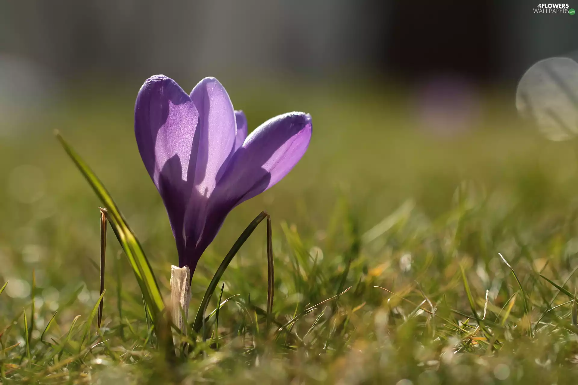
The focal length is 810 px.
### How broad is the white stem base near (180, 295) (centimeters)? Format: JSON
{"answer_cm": 0.5}

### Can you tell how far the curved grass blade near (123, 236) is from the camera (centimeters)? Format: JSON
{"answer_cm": 19.5}

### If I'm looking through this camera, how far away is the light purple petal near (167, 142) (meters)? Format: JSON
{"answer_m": 0.195}

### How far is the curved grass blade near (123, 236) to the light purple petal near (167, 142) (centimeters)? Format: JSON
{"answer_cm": 2.5}

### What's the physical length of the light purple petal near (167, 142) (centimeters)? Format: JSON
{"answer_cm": 4.2}

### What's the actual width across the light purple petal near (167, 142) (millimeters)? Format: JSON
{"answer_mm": 14}

